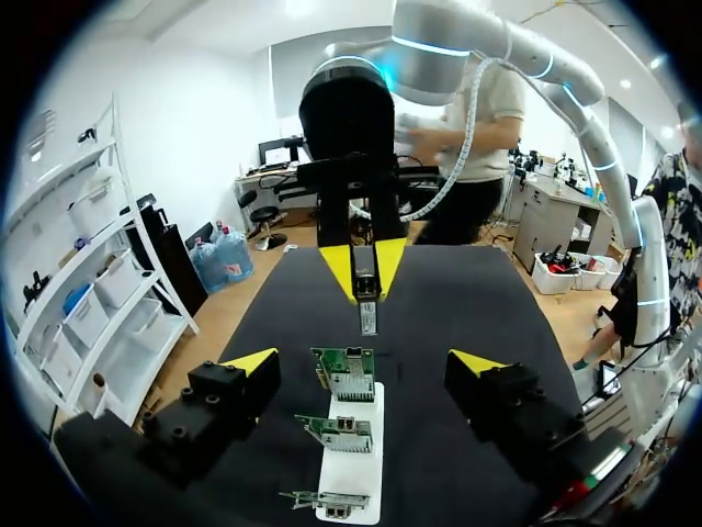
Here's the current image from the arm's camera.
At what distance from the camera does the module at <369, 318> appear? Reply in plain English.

In this image, the depth of the module at <369, 318> is roughly 0.17 m.

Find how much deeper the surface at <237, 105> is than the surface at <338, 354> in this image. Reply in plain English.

Subtracting the depth of the surface at <338, 354> from that of the surface at <237, 105> gives 1.79 m.

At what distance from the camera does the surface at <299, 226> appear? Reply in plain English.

Measured from the camera, the surface at <299, 226> is 2.76 m away.

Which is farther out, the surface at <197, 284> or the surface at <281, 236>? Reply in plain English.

When the surface at <197, 284> and the surface at <281, 236> are compared by camera distance, the farther is the surface at <281, 236>.

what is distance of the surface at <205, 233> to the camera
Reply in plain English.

The scene depth at the surface at <205, 233> is 1.94 m.

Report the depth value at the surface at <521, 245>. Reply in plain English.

The surface at <521, 245> has a depth from the camera of 1.74 m.

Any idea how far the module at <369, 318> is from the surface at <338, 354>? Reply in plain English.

The 3D distance between the module at <369, 318> and the surface at <338, 354> comes to 0.08 m.

